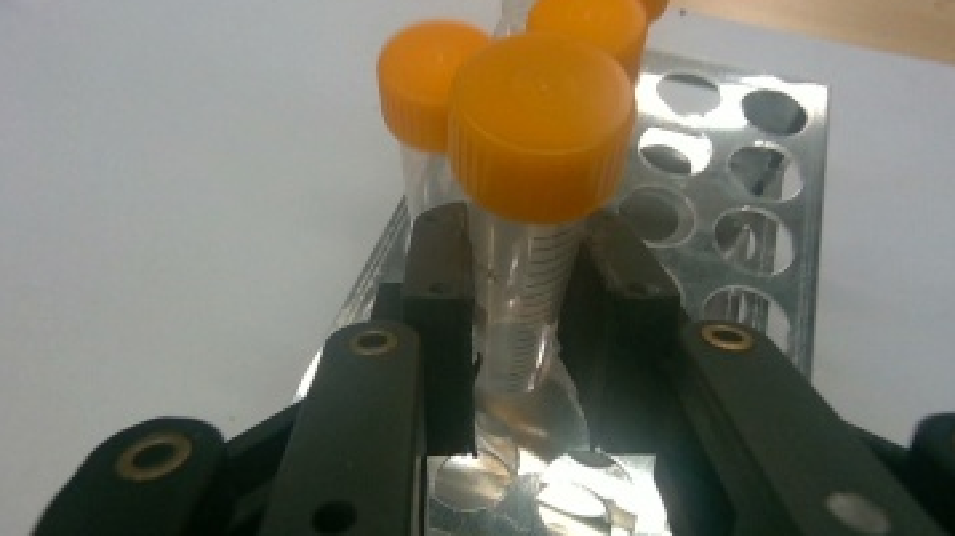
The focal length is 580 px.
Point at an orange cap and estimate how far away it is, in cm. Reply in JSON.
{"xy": [542, 105], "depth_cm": 5.9}
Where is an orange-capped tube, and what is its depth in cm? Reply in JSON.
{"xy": [590, 12], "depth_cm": 8.8}
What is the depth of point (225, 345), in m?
0.204
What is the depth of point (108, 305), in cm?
21.4
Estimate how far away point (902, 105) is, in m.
0.264
